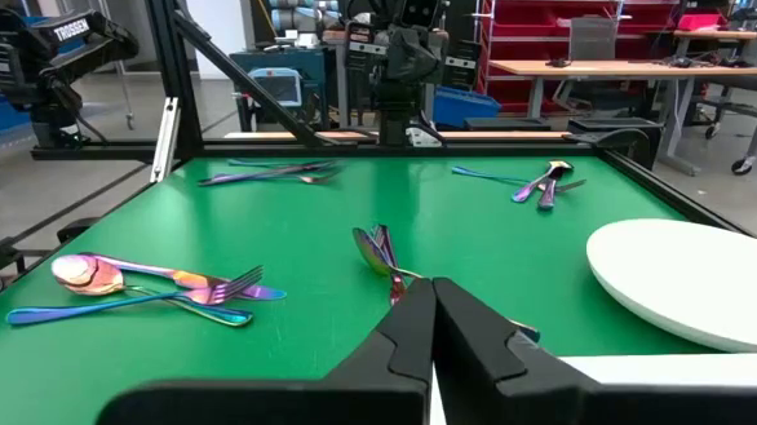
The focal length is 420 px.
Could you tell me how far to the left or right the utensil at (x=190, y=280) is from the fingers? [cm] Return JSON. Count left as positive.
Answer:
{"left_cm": 19.7}
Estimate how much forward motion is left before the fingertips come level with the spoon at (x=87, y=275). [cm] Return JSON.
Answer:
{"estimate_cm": 22.8}
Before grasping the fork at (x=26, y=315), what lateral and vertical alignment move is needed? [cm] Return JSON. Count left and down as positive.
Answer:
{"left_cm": 30.9, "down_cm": 13.5}
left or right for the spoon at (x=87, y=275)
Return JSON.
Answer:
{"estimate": "left"}
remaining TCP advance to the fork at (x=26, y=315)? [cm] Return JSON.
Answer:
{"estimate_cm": 19.2}
